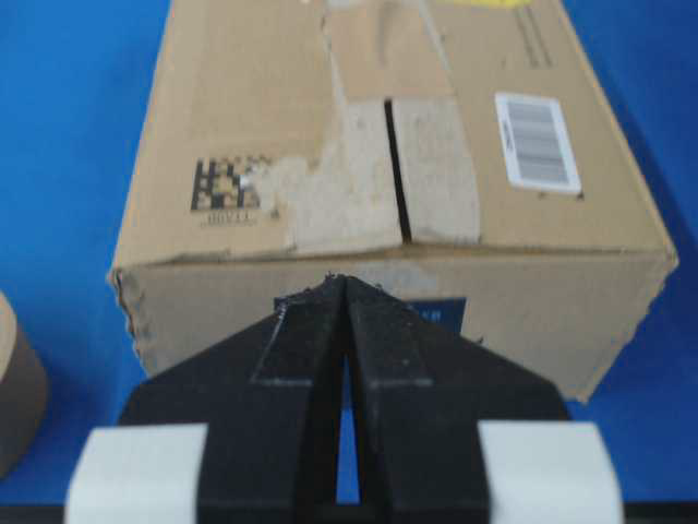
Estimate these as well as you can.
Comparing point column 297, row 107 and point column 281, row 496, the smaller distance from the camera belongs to point column 281, row 496.
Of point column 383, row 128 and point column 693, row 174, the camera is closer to point column 383, row 128.
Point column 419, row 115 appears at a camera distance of 30cm.
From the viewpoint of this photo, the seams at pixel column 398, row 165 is 28cm away.
